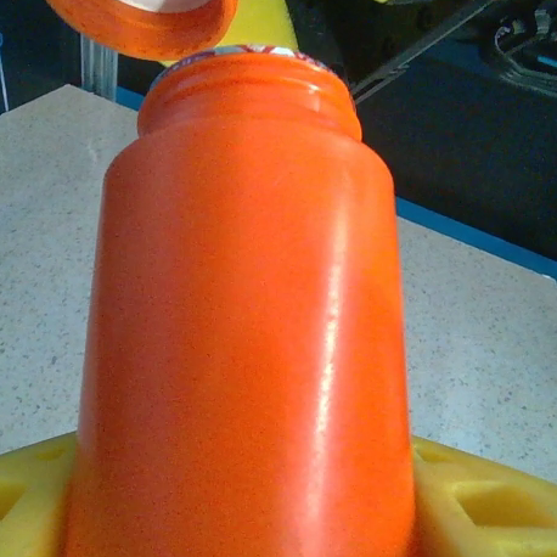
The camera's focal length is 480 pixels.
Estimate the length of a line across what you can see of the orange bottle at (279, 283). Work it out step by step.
Physical span ≈ 4.6 cm
Opposite edges: (92, 288), (398, 281)
Apparent span = √((398 − 92)² + (288 − 281)²) = 306 px
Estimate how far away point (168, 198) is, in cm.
6.5
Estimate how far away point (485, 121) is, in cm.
55.3
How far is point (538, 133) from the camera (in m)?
0.538
